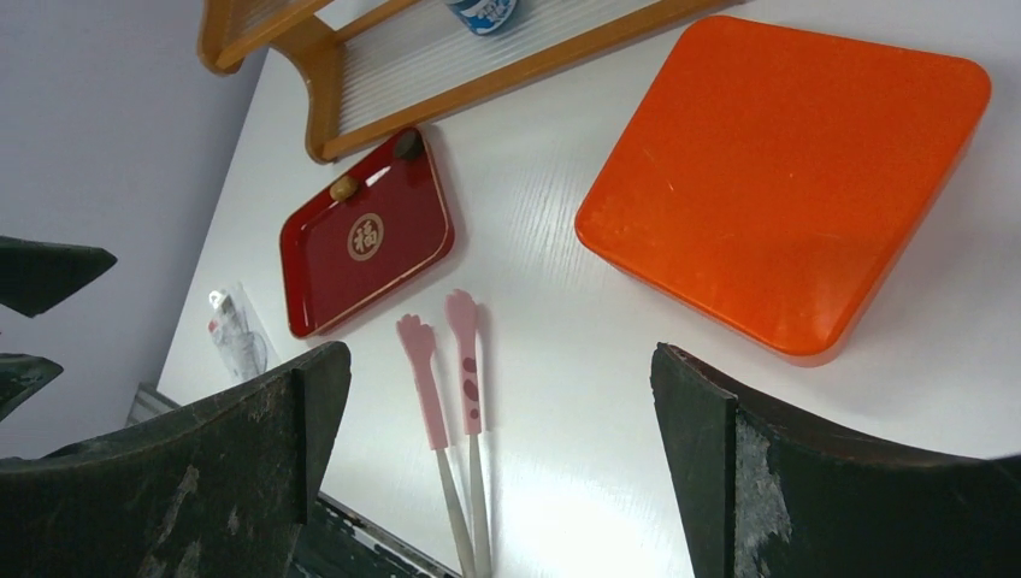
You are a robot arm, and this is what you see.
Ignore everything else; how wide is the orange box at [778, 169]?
18.6 cm
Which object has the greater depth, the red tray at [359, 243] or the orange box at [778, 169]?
the red tray
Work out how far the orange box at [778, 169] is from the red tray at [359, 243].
43.4 cm
